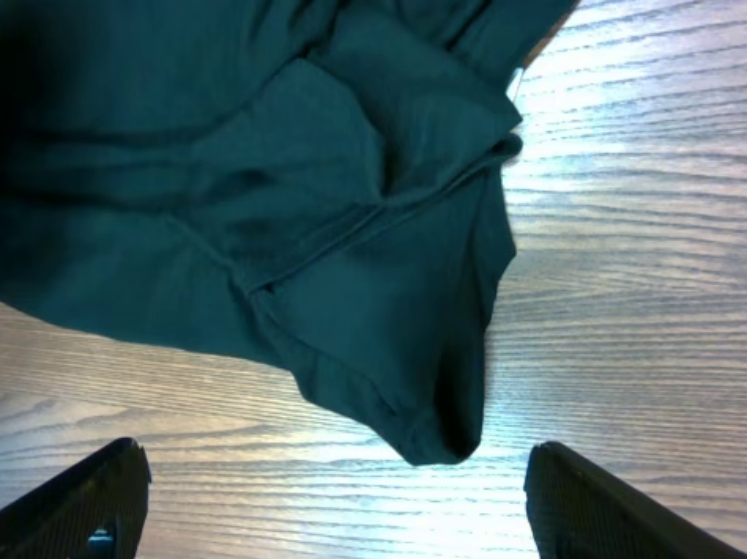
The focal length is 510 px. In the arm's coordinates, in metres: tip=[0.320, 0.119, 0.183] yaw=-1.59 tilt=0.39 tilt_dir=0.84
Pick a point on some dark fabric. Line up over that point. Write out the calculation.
Dark fabric: pixel (191, 172)
Going straight down, the gripper lands at: (438, 294)
Offset right in the picture ≈ -0.148 m
Offset up in the picture ≈ 0.060 m
Picture right, in the arm's axes = (cos(yaw), sin(yaw)) = (cos(-1.59), sin(-1.59)) = (-0.019, -1.000)
Picture up, in the arm's axes = (-sin(yaw), cos(yaw)) = (1.000, -0.019)
Move = offset right · picture right + offset up · picture up = -0.148 · (-0.019, -1.000) + 0.060 · (1.000, -0.019) = (0.063, 0.147) m
Goal = tip + move = (0.320, 0.119) + (0.063, 0.147) = (0.383, 0.266) m
Length of the move = √(0.063² + 0.147²) = 0.160 m
Already lined up (within 0.02 m)? 0.160 ≥ 0.02, so no
